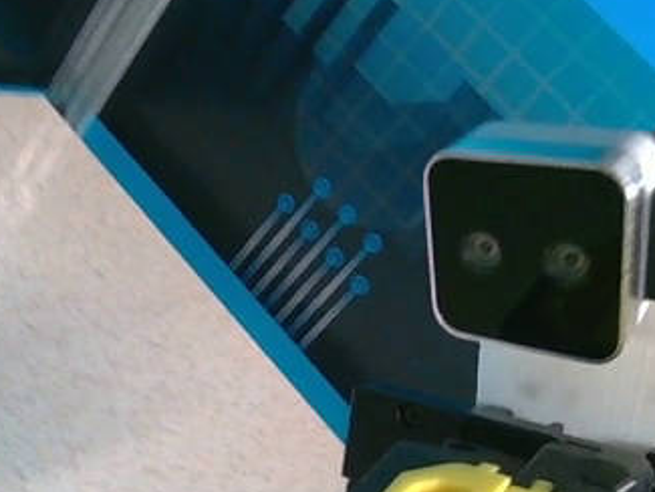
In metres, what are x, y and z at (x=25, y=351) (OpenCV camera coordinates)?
(-0.211, 0.075, 0.555)

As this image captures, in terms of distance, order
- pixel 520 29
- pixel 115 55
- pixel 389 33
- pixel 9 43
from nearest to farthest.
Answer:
pixel 520 29, pixel 389 33, pixel 9 43, pixel 115 55

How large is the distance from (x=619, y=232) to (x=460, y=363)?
0.601 meters

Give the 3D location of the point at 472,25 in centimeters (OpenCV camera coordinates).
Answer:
(12.6, -18.9, 68.9)

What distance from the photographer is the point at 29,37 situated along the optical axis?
792mm

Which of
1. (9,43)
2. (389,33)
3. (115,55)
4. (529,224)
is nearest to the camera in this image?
(529,224)

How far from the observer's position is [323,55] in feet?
2.485

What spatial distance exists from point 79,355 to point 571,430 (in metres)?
0.479

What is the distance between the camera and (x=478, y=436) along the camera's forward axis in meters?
0.169

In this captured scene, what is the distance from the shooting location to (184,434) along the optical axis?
0.593 metres

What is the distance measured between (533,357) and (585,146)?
0.051 m

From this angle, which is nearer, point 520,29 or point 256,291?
point 520,29

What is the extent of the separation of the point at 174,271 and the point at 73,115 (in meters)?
0.228

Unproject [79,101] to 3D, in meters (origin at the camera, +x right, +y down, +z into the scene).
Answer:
(-0.259, -0.149, 0.858)

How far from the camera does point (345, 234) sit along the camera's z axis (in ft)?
2.520

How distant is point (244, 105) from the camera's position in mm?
803

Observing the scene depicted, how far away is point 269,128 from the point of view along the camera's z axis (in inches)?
31.25

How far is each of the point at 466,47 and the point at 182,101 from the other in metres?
0.306

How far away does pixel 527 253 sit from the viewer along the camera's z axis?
0.154 metres

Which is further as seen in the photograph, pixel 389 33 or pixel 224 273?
pixel 224 273

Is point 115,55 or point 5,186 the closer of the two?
point 5,186

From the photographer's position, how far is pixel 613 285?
147 mm

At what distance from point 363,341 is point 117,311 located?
0.795 feet
